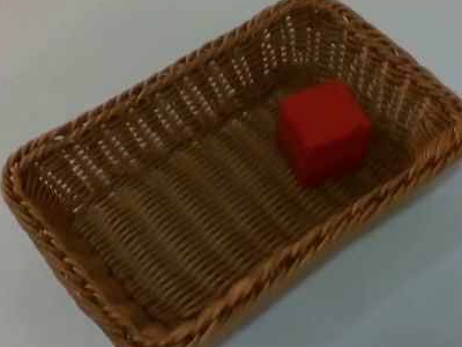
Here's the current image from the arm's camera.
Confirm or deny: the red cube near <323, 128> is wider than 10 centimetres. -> no
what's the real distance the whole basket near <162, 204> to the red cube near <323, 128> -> Around 13.4 centimetres, point to point.
